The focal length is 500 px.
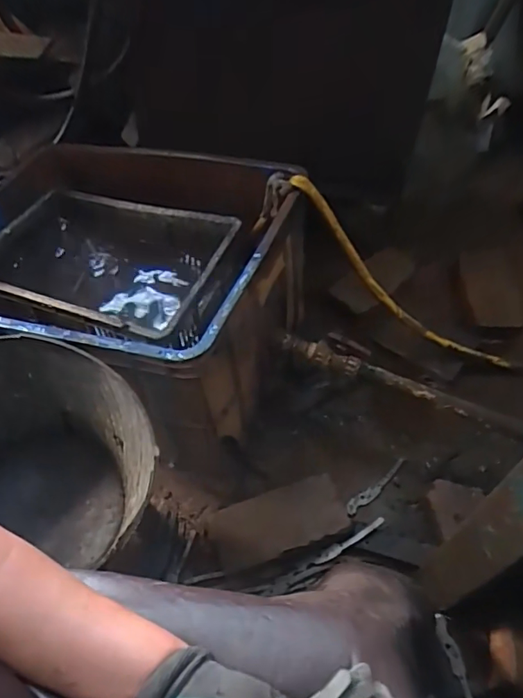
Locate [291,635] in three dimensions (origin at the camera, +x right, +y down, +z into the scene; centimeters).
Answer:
(2.4, 22.7, 37.3)

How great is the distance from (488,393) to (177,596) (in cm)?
102.3

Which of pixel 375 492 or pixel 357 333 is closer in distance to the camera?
pixel 375 492

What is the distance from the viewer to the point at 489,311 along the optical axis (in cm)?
157.4

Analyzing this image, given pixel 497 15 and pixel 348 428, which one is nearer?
pixel 348 428

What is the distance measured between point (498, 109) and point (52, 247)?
1651 millimetres

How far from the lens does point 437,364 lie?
118.4cm

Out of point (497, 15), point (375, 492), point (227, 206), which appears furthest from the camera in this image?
point (497, 15)

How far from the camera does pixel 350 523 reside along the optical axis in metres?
0.879

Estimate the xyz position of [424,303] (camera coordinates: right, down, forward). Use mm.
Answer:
(401, -106, 1292)

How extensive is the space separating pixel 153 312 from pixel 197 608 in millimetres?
721

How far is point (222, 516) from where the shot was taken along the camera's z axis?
902 mm

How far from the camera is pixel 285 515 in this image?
0.866 m

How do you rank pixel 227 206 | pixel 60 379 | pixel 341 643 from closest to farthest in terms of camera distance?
pixel 341 643, pixel 60 379, pixel 227 206

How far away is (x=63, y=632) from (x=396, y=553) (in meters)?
0.667

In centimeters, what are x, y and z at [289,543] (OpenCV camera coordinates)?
(4.7, 33.6, 83.6)

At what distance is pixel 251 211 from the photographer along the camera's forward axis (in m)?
1.165

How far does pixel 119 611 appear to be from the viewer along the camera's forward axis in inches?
13.47

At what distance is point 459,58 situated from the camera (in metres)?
2.092

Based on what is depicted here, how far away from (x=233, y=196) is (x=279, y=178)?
0.185 meters

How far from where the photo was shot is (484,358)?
117.8cm

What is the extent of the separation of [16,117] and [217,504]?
105.9 centimetres

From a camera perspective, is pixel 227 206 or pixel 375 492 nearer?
pixel 375 492
